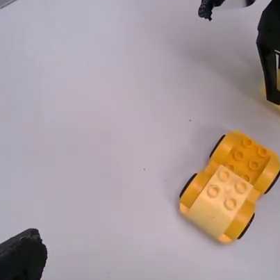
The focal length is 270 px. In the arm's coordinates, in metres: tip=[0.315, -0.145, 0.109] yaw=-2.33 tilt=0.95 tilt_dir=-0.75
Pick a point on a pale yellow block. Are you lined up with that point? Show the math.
Pale yellow block: pixel (212, 212)
Where the gripper would land if lowered vertically: (176, 272)
Offset right in the image ~ 0.028 m
Offset up in the image ~ 0.040 m
Image right, in the arm's axes = (cos(yaw), sin(yaw)) = (cos(-2.33), sin(-2.33)) = (-0.688, -0.725)
Image up, in the arm's axes = (-sin(yaw), cos(yaw)) = (0.725, -0.688)
Move = offset right * image right + offset up * image up = 0.028 * (-0.688, -0.725) + 0.040 * (0.725, -0.688) = (0.010, -0.048) m
Goal = tip + move = (0.315, -0.145) + (0.010, -0.048) = (0.325, -0.193) m
Length of the move = sqrt(0.010**2 + (-0.048)**2) = 0.049 m
Lined up (within 0.02 m)? 0.049 >= 0.02, so no
